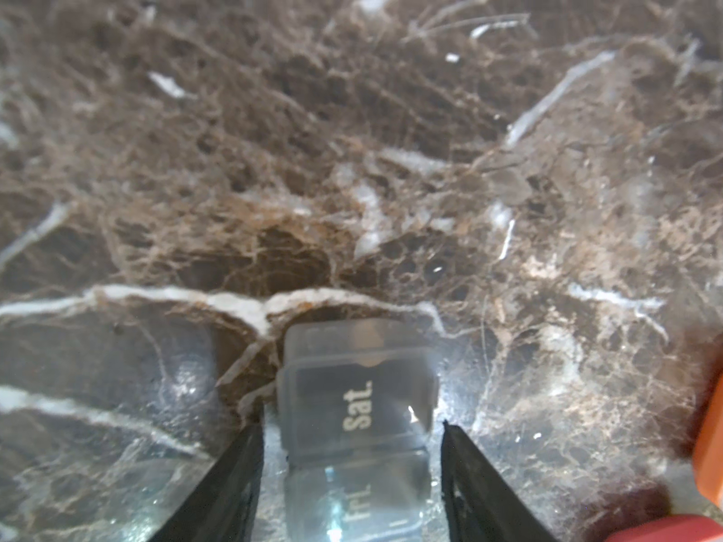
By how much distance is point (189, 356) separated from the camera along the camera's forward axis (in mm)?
85

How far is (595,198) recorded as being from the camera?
106mm

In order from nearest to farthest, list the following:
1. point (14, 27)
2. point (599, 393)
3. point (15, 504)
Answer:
point (14, 27)
point (15, 504)
point (599, 393)

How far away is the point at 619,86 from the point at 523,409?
0.109 meters

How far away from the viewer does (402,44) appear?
3.14 inches

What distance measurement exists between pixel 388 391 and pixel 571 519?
0.141 meters

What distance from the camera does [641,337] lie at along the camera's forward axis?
0.127 meters

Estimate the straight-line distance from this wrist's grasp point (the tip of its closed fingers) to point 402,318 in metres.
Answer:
0.040

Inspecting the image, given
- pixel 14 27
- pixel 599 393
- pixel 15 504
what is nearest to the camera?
pixel 14 27

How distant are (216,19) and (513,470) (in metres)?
0.174

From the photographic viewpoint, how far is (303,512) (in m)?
0.081

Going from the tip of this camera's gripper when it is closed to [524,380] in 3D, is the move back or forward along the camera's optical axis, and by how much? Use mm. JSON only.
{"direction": "forward", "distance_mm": 23}

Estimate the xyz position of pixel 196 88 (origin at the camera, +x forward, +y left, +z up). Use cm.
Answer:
(7.1, 3.9, 4.1)

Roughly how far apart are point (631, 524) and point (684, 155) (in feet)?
0.543

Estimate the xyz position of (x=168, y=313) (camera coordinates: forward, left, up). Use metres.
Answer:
(0.081, 0.053, -0.011)

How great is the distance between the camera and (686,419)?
14.7cm

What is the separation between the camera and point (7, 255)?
69 millimetres

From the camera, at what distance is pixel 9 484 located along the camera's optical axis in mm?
81

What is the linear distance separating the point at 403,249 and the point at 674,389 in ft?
0.475

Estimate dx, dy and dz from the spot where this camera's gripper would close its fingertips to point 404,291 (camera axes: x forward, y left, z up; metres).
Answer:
(0.002, -0.017, 0.044)

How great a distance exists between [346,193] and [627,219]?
102mm

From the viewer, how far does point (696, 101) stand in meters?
0.106

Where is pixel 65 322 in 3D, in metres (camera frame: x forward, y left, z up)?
(0.076, 0.077, -0.012)

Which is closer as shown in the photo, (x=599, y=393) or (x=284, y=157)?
(x=284, y=157)

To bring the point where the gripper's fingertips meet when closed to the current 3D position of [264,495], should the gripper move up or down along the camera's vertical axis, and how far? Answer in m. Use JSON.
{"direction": "down", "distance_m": 0.021}

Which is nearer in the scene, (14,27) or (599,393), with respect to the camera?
(14,27)
